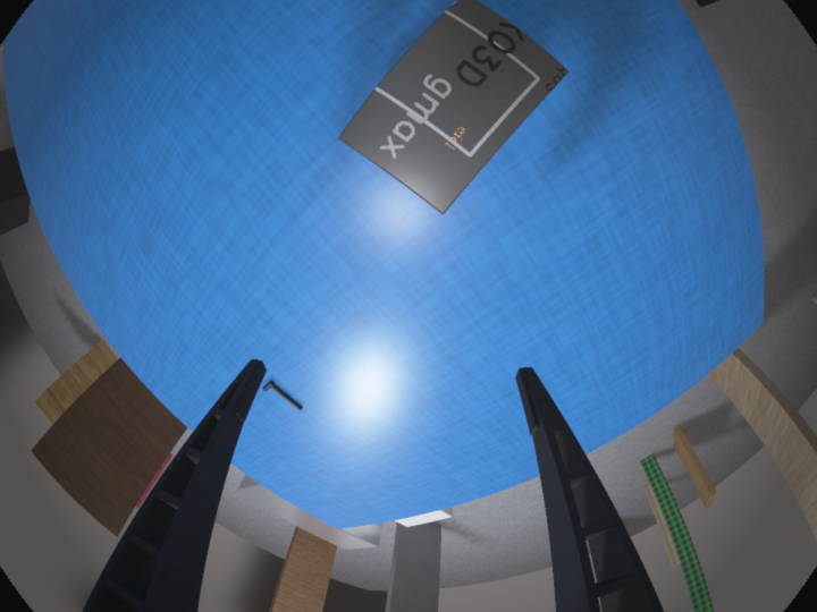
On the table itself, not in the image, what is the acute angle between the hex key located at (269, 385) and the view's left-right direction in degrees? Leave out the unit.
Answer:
49
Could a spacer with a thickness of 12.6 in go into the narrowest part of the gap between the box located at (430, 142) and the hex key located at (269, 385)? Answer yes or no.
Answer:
No.
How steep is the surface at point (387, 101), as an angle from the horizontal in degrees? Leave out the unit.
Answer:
0
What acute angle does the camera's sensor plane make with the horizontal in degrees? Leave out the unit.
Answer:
27
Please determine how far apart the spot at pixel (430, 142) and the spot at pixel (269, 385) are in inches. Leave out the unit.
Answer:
8.2
